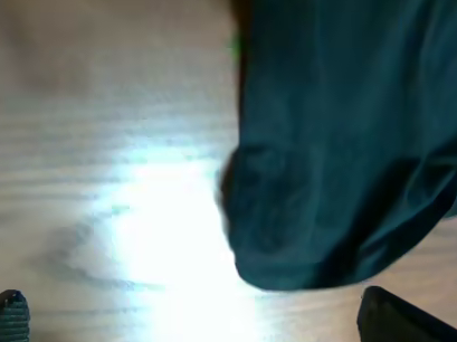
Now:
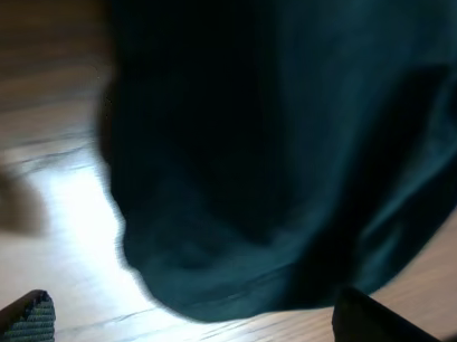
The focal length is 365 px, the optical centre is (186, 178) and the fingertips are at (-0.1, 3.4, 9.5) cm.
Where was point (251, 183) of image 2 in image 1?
[299, 210]
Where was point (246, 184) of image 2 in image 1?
[295, 210]
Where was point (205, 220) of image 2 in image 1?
[272, 224]
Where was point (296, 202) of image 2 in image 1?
[323, 224]
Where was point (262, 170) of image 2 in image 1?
[305, 203]
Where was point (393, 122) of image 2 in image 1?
[386, 187]
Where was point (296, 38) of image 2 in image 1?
[330, 137]
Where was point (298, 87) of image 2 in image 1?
[329, 162]
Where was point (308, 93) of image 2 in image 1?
[335, 166]
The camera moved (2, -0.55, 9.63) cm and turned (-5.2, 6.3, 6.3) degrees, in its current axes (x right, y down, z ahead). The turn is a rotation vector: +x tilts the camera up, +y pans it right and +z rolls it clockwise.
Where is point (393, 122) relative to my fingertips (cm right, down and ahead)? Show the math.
Same point in image 1: (386, 187)
Lens distortion: small
With the camera's turn undone = (386, 187) rotated by (5.2, -6.3, -6.3) degrees = (335, 135)
Disparity in x = 335 - 393 = -58 px
Pixels from centre = 335 - 186 = 149 px
Depth = (focal length * move right - pixels from centre * move ahead) / disparity = (365 * 2 - 149 * 9.63) / (-58) = (730 - 1434.87) / (-58) = -704.87 / (-58) = 12.2 cm
Right of the camera = (x - centre x) * depth / focal length = (393 - 186) * 12.2 / 365 = 6.9 cm
Down from the camera = (y - centre y) * depth / focal length = (122 - 178) * 12.2 / 365 = -1.9 cm
Offset = (right, down, depth) - fingertips = (6.9, -1.9, 12.2) - (-0.1, 3.4, 9.5) = (7.0, -5.3, 2.7) cm
Between the fingers? no
